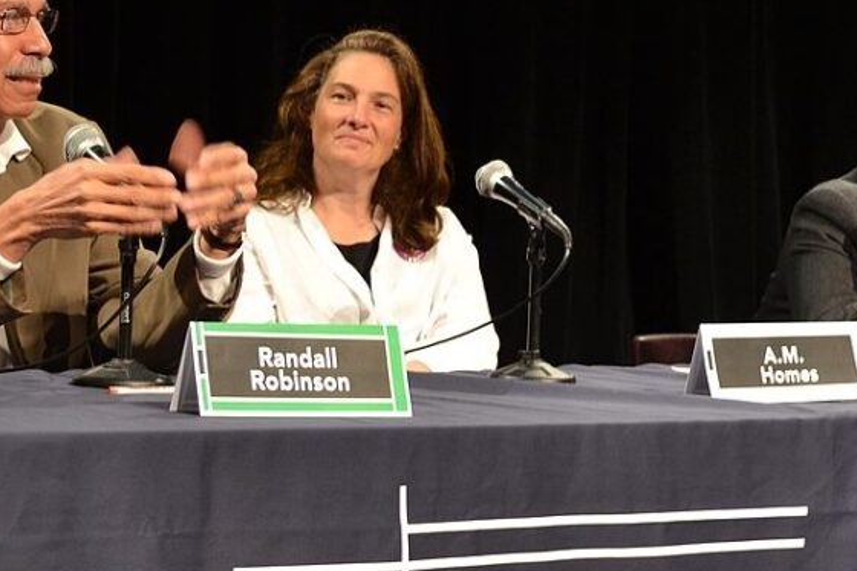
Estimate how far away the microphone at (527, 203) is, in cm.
235.0
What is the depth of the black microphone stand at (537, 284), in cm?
235.5
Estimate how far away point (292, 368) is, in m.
1.701
